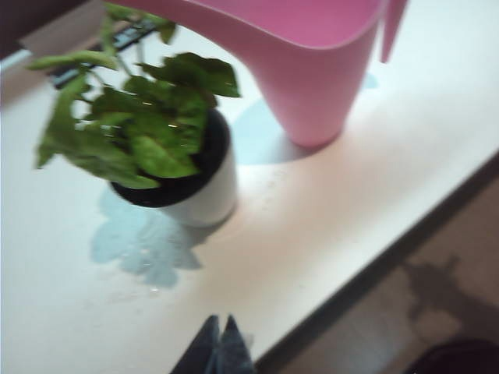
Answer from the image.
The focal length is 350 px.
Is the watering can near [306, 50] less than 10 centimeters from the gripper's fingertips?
nope
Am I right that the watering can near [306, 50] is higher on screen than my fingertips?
yep
